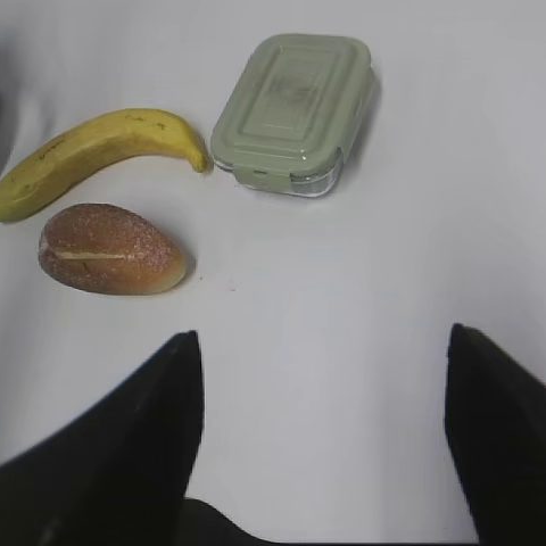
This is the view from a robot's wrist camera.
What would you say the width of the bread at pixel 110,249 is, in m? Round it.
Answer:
about 0.06 m
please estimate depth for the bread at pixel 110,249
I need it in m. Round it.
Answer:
about 0.38 m
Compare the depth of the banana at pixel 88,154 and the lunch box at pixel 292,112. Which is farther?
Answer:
the banana
